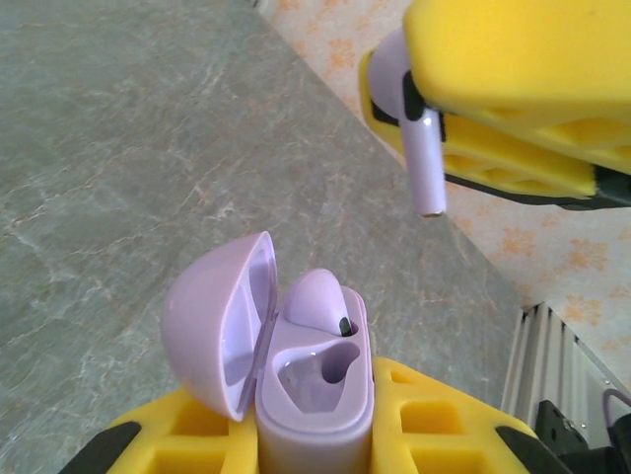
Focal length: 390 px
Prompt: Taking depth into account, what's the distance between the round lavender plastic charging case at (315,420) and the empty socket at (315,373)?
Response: Approximately 14 mm.

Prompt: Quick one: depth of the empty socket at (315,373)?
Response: Approximately 73 mm.

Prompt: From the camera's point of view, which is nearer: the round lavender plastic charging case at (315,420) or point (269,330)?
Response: The round lavender plastic charging case at (315,420).

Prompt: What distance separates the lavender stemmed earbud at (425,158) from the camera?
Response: Approximately 63 mm.

